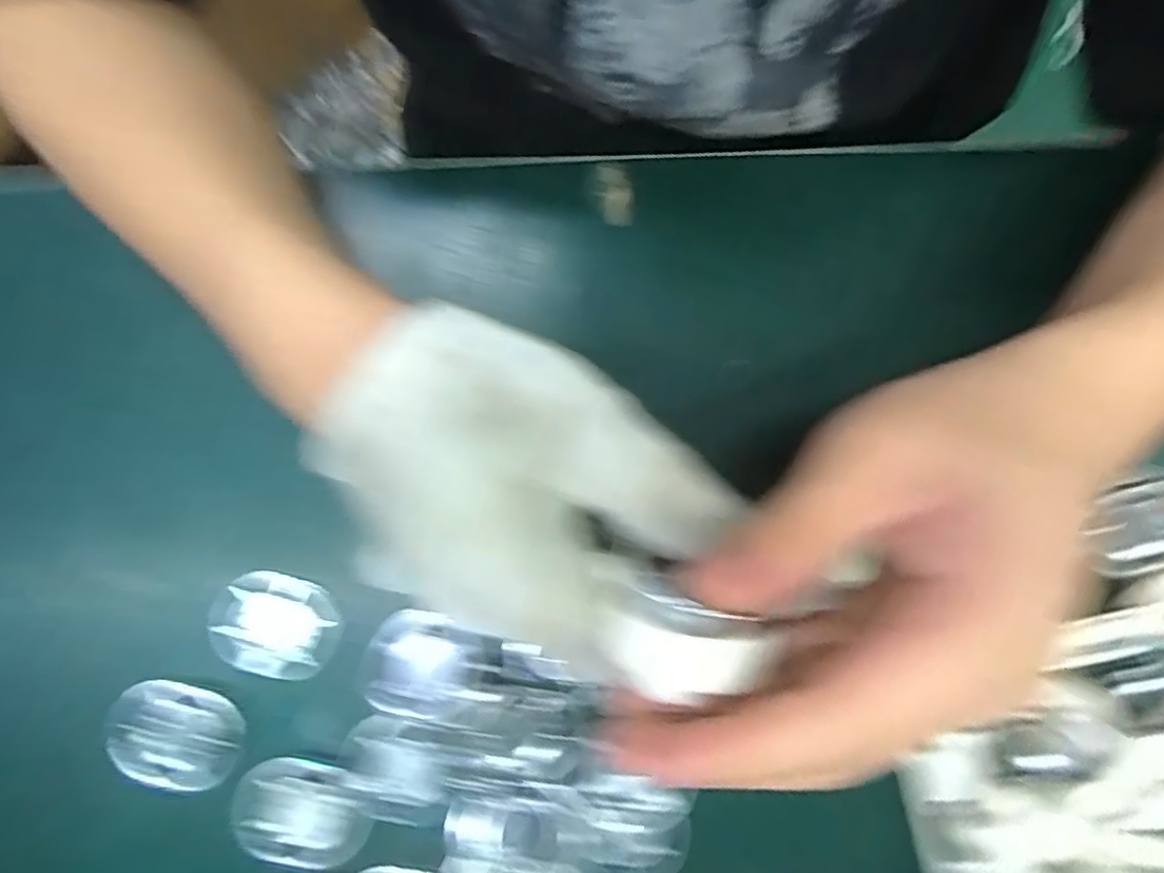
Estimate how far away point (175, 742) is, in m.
0.26
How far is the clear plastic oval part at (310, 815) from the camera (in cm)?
25.9
